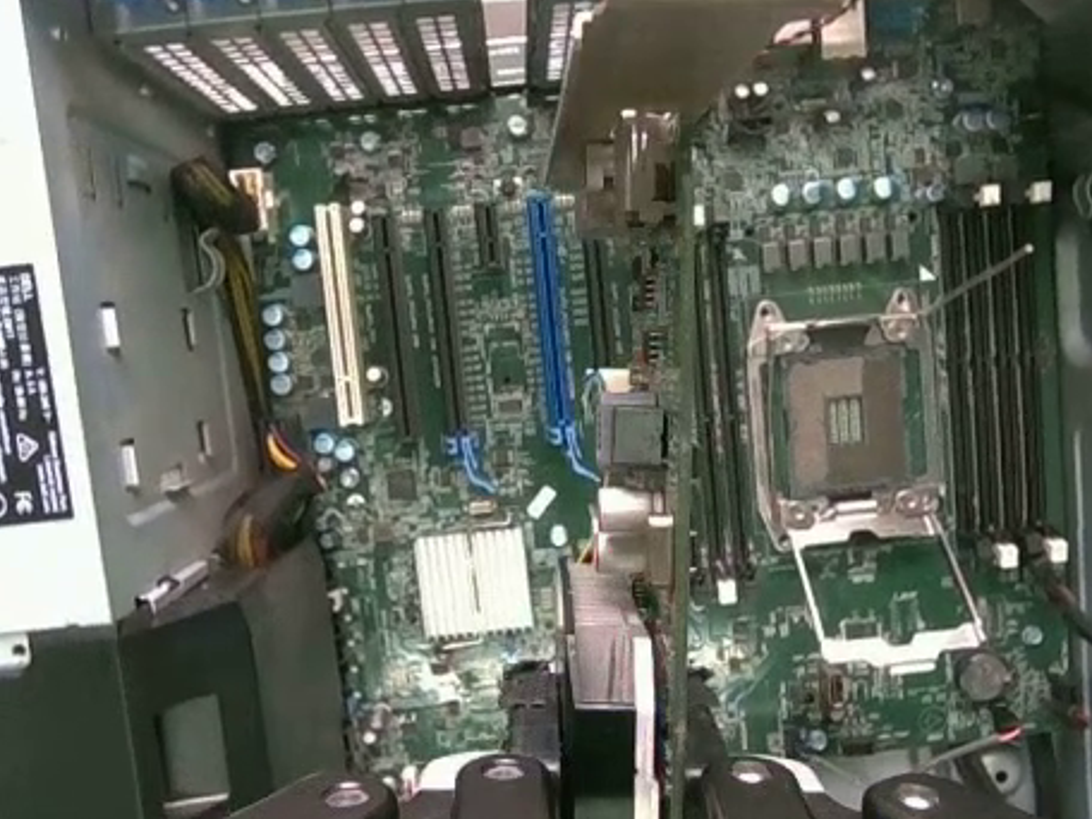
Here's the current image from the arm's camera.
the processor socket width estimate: 7.7 cm.
